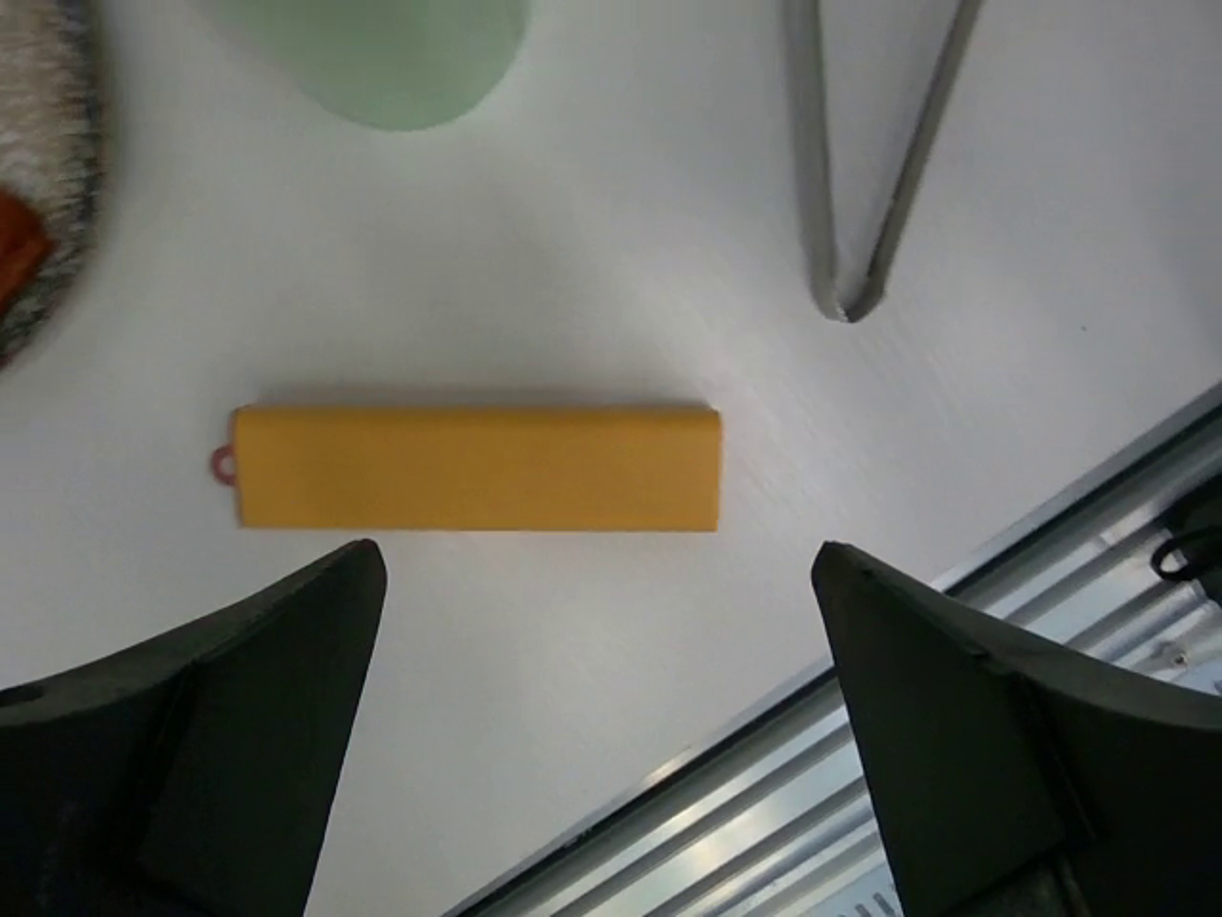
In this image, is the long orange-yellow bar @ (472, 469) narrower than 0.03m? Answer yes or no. no
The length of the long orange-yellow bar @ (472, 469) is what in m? The longest measurement of the long orange-yellow bar @ (472, 469) is around 0.196m.
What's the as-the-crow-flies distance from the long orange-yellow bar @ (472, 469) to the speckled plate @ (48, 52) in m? The real-world distance between the long orange-yellow bar @ (472, 469) and the speckled plate @ (48, 52) is approximately 0.224m.
